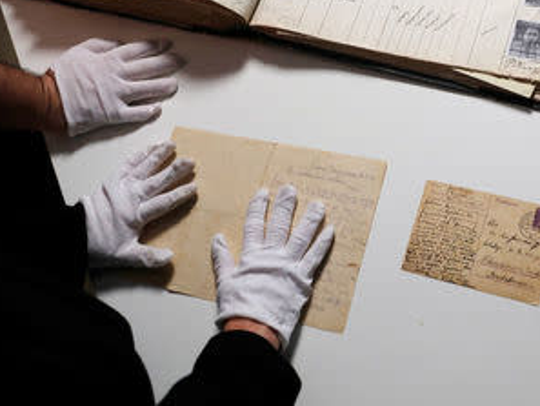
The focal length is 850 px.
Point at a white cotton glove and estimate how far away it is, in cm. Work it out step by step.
Location: (271, 264)
Edge pixels: (250, 317), (295, 192)
Size in pixels = √((295 − 250)² + (317 − 192)²) = 133 px
True size ≈ 14.3 cm
Depth = focal length × true size ÷ size in pixels = 850 × 14.3 ÷ 133 = 91.4 cm
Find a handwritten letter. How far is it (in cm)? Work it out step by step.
Location: (271, 172)
Edge pixels: (159, 223), (370, 226)
Size in pixels = √((370 − 159)² + (226 − 223)²) = 211 px
True size ≈ 24.0 cm
Depth = focal length × true size ÷ size in pixels = 850 × 24.0 ÷ 211 = 96.7 cm
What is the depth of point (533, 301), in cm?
87.5
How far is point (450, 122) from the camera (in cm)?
98.7
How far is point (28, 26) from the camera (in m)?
1.130
